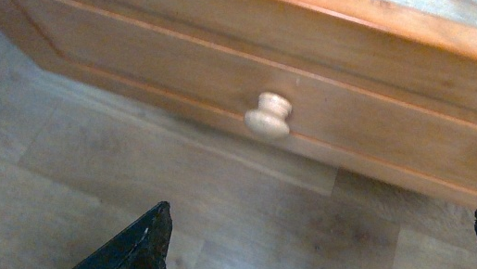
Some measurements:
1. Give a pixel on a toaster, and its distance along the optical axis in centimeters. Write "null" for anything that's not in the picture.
null
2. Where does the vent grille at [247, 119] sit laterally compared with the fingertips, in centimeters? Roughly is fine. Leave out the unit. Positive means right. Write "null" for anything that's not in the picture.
null
